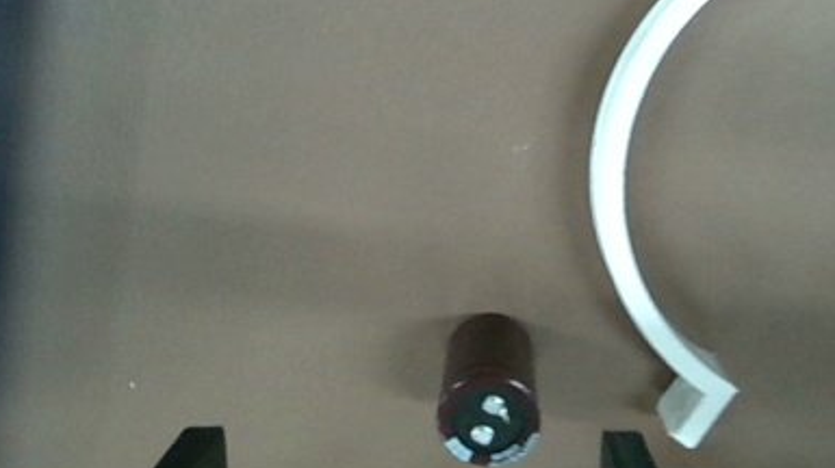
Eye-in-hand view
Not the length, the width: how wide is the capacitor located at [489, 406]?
approx. 27 millimeters
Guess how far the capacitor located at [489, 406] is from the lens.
approx. 240 millimeters
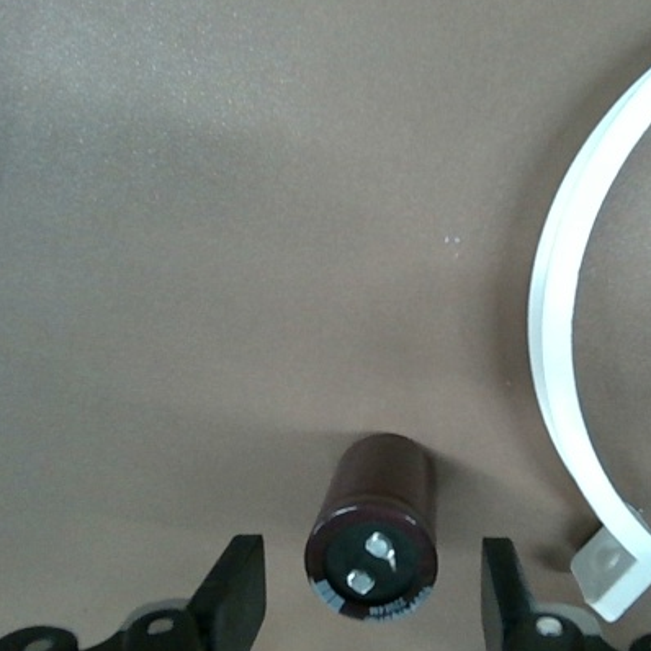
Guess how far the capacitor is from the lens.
approx. 141 millimeters
